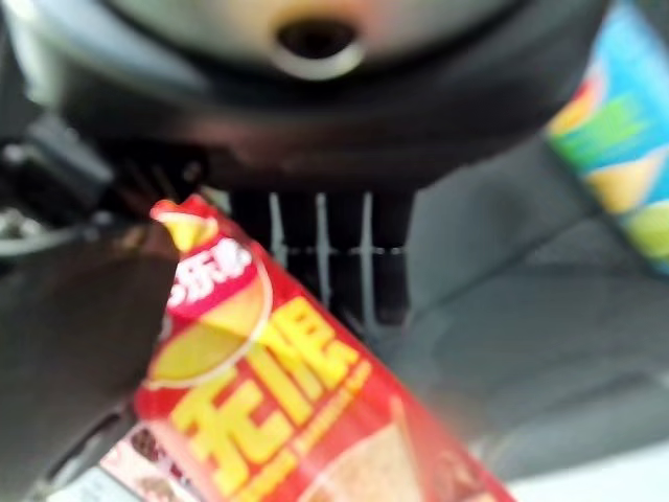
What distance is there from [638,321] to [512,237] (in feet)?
0.522

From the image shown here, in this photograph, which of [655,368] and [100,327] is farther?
[655,368]

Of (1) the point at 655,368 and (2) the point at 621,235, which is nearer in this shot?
(1) the point at 655,368

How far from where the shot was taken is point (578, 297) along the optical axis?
0.801ft

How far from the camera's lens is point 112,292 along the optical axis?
0.061 m

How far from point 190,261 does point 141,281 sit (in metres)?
0.023

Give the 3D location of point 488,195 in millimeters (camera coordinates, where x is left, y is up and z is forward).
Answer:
(-159, 69, 325)

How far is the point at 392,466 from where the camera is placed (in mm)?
74

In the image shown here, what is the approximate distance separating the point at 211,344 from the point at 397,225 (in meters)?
0.071

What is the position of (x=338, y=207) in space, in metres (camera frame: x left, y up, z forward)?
(-0.002, 0.019, 0.111)

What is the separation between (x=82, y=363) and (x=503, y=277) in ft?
1.210

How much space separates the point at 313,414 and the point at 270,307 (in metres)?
0.029

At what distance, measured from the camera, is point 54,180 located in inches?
2.10

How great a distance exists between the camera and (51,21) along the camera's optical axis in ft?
0.141

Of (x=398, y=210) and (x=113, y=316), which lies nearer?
(x=113, y=316)

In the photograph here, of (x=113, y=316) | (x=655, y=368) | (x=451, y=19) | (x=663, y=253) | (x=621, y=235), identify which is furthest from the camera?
(x=621, y=235)

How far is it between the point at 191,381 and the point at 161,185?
0.158ft

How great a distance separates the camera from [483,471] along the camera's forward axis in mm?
80

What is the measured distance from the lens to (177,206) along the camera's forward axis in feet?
0.311

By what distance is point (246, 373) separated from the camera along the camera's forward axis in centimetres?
8.1

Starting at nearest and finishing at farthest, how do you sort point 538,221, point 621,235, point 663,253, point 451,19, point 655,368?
point 451,19
point 655,368
point 663,253
point 621,235
point 538,221

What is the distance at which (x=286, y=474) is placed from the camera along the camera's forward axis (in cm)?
7.5

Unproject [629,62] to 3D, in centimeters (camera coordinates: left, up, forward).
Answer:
(-15.0, 10.1, 15.6)
